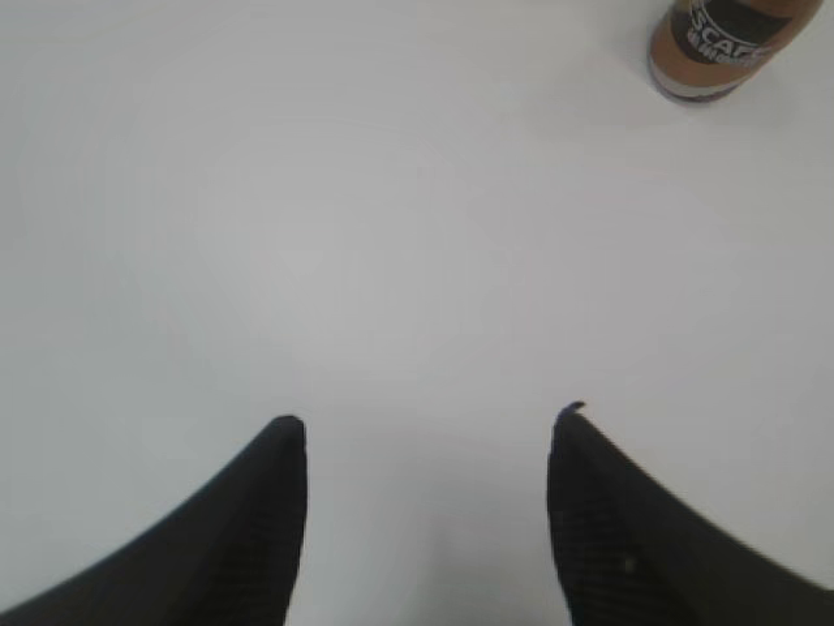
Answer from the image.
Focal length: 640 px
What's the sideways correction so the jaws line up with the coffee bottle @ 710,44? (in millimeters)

Estimate: 137 millimeters right.

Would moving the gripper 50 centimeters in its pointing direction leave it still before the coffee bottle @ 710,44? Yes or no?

No

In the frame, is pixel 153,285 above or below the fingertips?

Pixel 153,285 appears above the fingertips in the frame.

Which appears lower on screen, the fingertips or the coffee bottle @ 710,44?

The fingertips are lower in the image.

